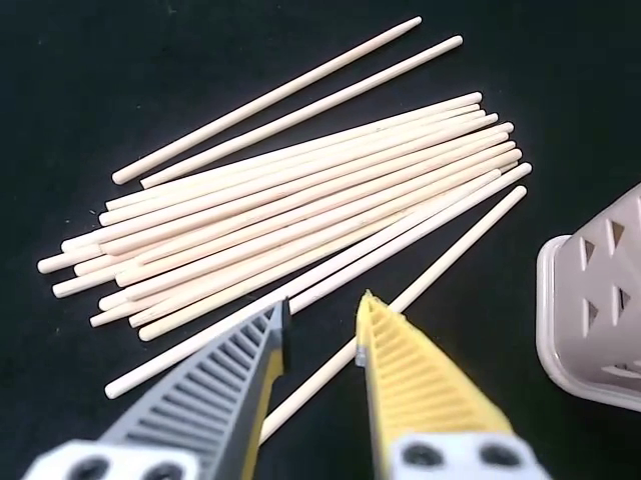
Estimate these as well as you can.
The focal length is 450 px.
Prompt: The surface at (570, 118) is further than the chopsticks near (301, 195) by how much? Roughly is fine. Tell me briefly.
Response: Looks like 45 millimeters.

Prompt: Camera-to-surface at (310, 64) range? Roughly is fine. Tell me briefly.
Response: That's 244 millimeters.

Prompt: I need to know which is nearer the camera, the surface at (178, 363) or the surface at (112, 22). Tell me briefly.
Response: Closer: the surface at (178, 363)

